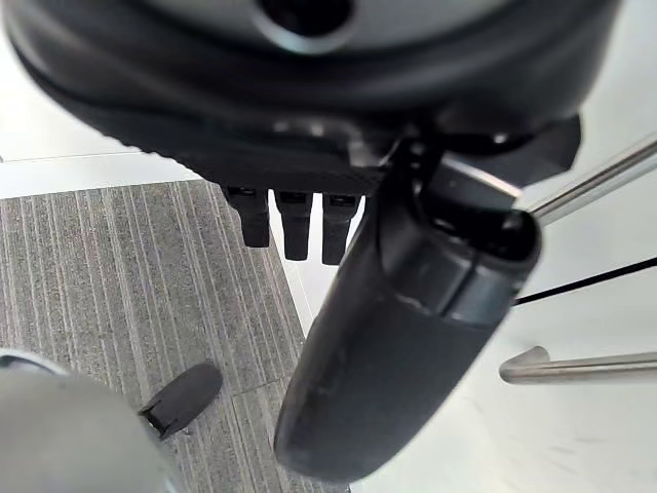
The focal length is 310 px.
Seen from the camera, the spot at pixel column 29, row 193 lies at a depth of 0.565 meters.
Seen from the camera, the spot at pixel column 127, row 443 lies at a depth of 0.199 meters.
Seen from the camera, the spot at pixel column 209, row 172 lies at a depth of 0.078 meters.
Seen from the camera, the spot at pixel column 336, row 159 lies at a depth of 0.061 meters.
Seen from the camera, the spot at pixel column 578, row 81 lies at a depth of 0.046 meters.
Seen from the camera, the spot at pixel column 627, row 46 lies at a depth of 0.098 meters.
